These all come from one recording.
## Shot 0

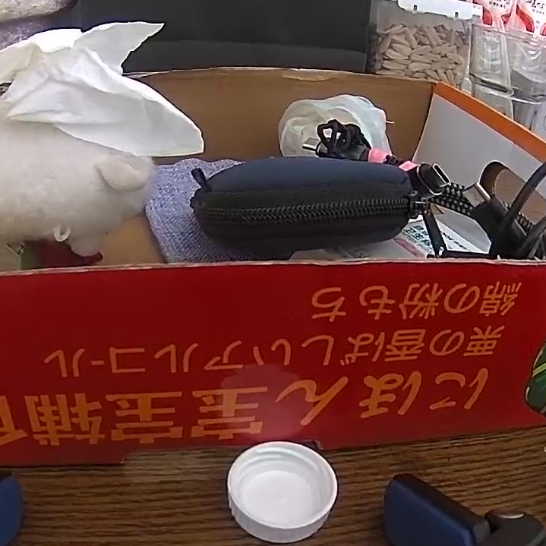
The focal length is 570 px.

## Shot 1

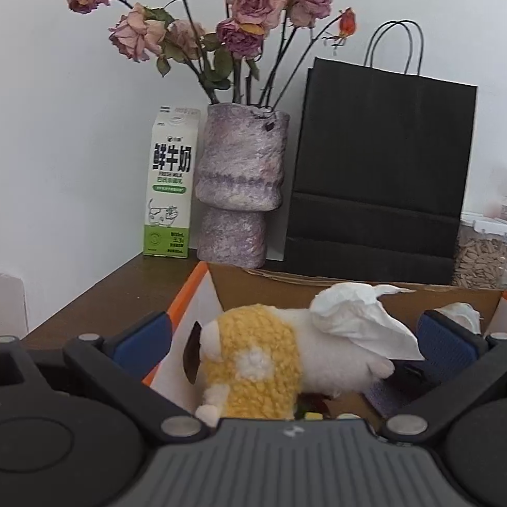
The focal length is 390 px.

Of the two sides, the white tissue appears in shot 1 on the right.
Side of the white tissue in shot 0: left.
